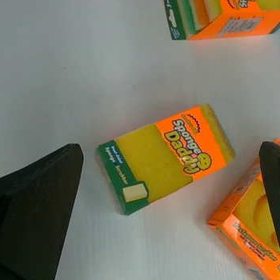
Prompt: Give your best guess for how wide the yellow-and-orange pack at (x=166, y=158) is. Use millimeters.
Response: ~68 mm

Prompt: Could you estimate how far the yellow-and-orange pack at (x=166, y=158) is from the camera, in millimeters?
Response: ~308 mm

